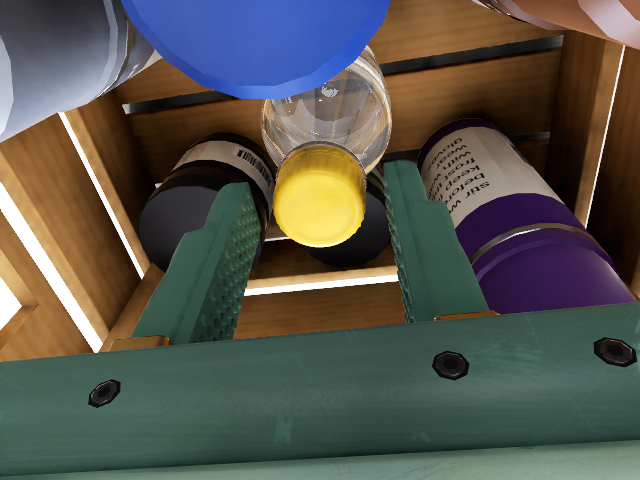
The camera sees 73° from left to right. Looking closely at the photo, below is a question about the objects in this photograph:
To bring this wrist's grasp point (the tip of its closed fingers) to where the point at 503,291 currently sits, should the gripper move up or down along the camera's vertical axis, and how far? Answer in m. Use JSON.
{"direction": "down", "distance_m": 0.035}

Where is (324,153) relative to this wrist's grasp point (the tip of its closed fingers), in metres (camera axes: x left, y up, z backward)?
(-0.002, 0.013, 0.010)

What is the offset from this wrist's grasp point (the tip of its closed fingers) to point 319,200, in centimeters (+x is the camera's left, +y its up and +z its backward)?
(0.0, -0.2, 1.3)

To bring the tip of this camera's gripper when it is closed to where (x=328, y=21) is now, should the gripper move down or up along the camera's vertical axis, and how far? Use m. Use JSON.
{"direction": "up", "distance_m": 0.027}

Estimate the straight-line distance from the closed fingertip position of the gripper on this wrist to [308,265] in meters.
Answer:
0.165

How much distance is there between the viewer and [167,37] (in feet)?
0.286

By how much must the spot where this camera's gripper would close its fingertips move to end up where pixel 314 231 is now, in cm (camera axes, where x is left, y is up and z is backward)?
(0.2, -1.2, 0.6)

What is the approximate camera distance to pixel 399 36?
26.7cm

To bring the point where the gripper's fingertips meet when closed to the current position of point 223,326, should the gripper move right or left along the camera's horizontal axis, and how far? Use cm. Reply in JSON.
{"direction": "left", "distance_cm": 2.4}

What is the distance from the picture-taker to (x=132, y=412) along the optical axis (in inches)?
2.39

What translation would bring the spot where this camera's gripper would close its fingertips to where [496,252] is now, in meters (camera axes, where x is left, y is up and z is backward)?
(-0.073, -0.020, -0.027)

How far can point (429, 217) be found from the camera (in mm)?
110

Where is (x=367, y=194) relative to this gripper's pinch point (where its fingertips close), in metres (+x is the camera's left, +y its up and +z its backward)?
(-0.027, 0.011, -0.094)

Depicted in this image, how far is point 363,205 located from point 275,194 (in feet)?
0.094

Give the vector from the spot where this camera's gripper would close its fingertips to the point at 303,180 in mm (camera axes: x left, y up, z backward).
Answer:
(5, 4, 17)

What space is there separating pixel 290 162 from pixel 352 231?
0.102 ft

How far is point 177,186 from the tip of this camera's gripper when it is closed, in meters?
0.116

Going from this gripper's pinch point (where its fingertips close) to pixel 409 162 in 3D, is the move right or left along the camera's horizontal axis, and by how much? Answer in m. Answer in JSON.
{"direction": "right", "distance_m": 0.029}

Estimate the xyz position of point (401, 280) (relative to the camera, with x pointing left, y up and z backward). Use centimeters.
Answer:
(-2.0, -1.0, -10.5)

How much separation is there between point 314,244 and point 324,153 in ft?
0.101
